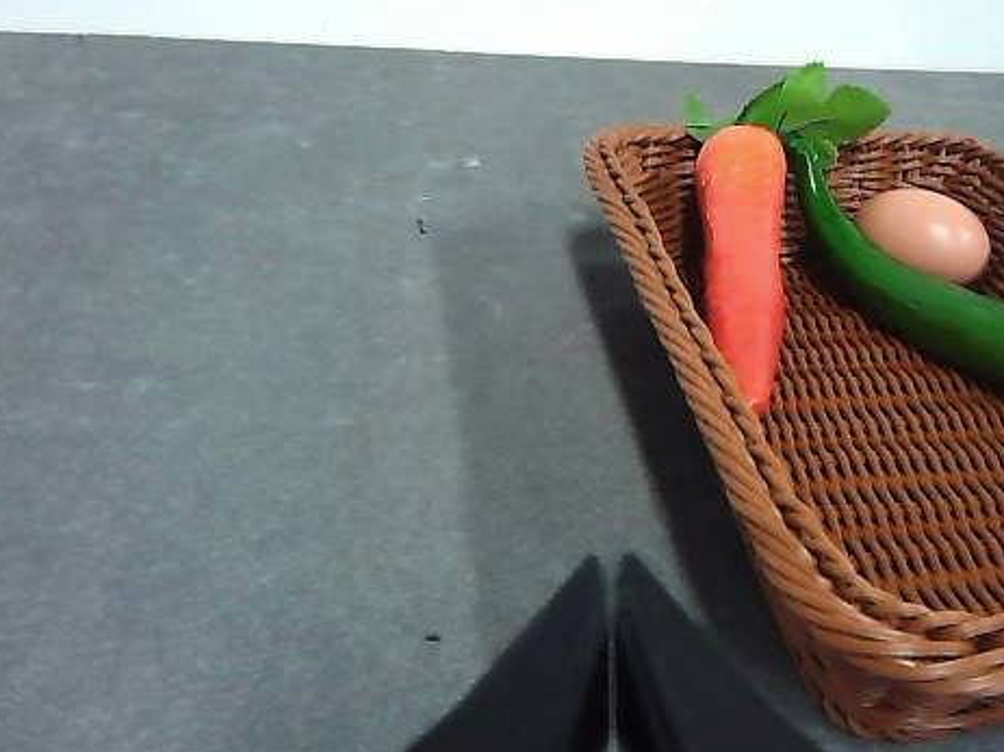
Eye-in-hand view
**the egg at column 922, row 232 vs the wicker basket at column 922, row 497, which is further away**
The egg.

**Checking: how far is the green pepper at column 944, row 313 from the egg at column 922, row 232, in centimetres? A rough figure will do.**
~5 centimetres.

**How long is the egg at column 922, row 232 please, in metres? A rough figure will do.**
~0.06 metres.

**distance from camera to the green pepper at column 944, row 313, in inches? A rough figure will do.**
~15 inches.

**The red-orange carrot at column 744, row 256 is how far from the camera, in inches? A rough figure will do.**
~15 inches.

